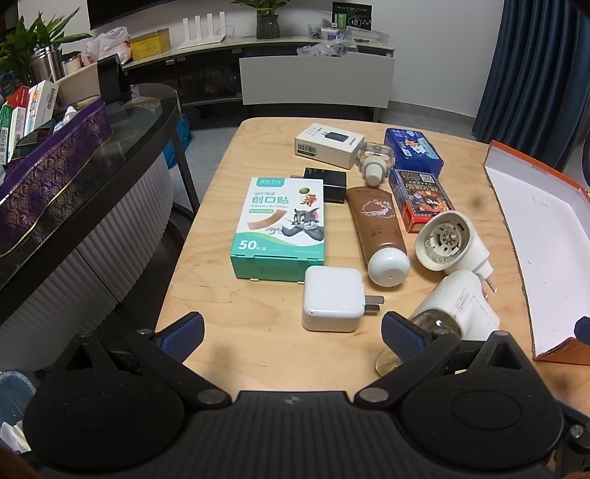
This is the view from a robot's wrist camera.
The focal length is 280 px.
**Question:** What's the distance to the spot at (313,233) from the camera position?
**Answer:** about 8.2 inches

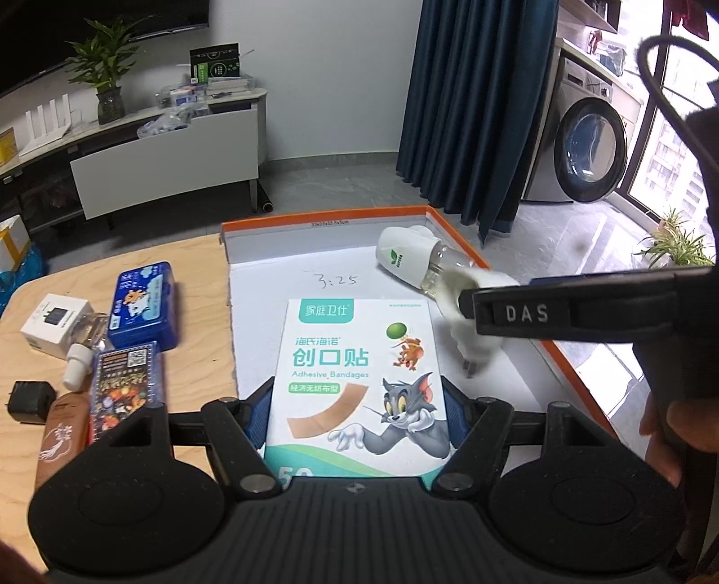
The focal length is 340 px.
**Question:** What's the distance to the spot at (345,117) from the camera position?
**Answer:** about 54.6 inches

